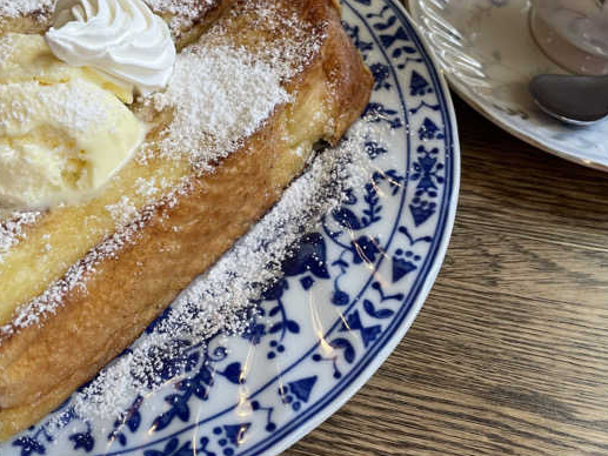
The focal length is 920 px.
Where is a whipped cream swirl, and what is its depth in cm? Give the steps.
Pixel: (113, 38)
Edge pixels: (55, 8), (173, 68)
Span in pixels = sqrt((173 - 55)^2 + (68 - 8)^2) = 132 px
Real span: about 4.0 cm
Depth = focal length * real span / span in pixels = 920 * 4.0 / 132 = 27.9 cm
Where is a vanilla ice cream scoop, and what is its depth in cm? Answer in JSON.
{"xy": [32, 126], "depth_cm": 26.1}
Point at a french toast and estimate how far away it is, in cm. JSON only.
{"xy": [141, 216], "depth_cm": 26.4}
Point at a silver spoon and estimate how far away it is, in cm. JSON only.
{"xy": [583, 93], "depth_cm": 31.0}
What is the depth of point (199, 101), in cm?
28.5
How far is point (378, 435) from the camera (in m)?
0.257
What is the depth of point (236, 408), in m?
0.250
